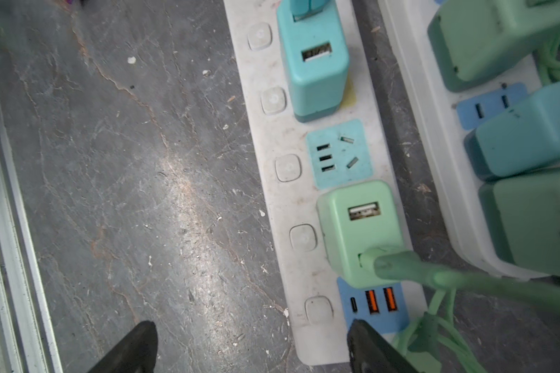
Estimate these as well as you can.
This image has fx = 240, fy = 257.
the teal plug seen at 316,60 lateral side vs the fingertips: Right.
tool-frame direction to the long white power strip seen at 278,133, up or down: Up.
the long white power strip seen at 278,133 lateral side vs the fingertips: Right.
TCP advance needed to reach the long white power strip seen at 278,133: 9.5 cm.
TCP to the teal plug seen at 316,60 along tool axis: 6.0 cm.
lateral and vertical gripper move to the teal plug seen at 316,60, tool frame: Right: 2.7 cm; up: 9.4 cm.
